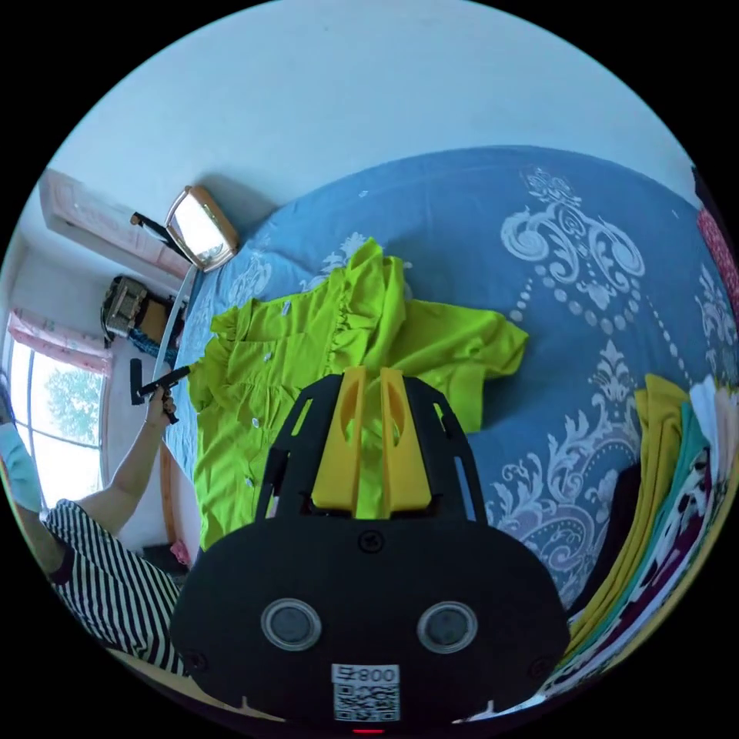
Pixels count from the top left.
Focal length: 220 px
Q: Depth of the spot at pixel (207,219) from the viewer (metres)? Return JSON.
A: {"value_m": 0.477}
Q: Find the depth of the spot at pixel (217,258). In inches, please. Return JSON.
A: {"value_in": 25.6}
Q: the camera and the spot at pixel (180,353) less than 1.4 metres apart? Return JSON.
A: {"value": true}
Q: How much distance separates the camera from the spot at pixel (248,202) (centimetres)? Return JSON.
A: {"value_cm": 50.1}
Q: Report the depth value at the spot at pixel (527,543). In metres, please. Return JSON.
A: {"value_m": 0.140}
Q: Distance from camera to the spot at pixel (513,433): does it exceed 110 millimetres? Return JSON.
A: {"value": true}
